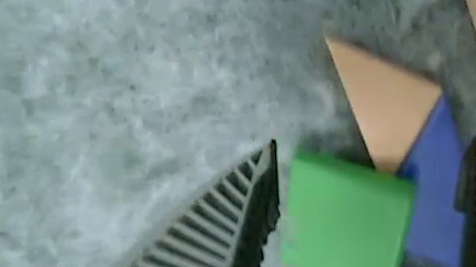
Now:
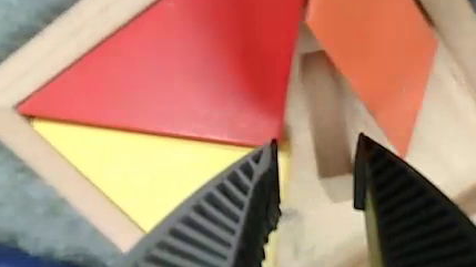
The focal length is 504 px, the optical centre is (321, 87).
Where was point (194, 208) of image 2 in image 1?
on the gripper
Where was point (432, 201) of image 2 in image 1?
on the gripper
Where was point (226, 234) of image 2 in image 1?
on the gripper
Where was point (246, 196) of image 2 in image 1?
on the gripper
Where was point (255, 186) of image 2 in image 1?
on the gripper
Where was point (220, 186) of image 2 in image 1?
on the gripper
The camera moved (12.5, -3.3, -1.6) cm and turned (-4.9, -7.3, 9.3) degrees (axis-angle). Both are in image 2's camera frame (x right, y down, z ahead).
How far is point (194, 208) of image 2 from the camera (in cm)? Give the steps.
In image 1: it moves with the camera, so can't triangulate
Depth ≈ 10.1 cm
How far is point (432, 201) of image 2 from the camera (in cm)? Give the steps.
In image 1: it moves with the camera, so can't triangulate
Depth ≈ 10.3 cm
